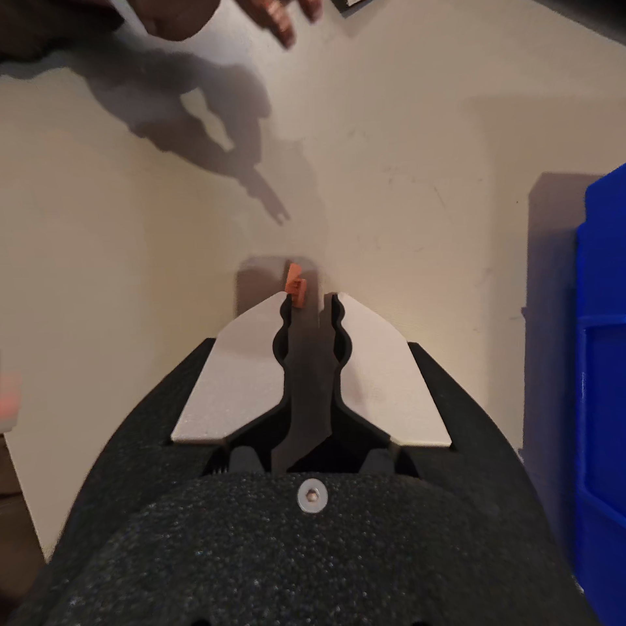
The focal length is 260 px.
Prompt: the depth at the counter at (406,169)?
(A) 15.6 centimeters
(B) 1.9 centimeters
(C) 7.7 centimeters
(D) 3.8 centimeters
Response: A

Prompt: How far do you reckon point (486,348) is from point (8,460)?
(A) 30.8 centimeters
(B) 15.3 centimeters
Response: A

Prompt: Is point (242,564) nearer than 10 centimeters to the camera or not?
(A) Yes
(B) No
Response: A

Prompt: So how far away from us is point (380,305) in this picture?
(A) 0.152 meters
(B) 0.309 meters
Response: A

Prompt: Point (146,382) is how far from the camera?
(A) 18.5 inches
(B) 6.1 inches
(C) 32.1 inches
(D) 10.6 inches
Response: B

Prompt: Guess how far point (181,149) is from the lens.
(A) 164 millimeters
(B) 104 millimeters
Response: A

